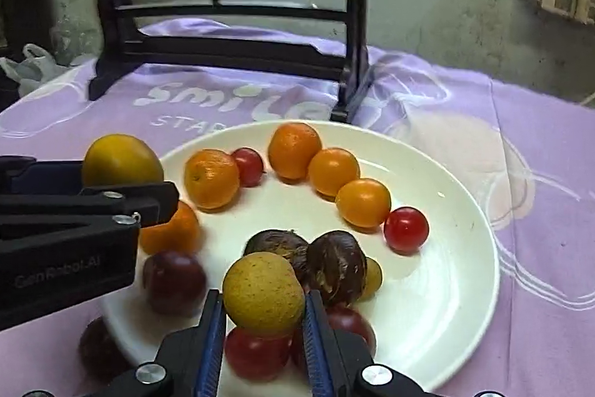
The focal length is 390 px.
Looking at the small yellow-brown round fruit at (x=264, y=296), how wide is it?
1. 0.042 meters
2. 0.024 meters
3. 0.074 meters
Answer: 2.
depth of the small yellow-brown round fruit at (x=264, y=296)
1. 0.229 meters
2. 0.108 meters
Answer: 2.
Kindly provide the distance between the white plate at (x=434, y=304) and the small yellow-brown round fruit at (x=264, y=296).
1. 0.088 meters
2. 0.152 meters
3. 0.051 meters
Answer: 2.
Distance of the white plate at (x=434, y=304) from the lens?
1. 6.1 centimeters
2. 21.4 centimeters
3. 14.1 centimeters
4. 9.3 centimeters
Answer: 2.
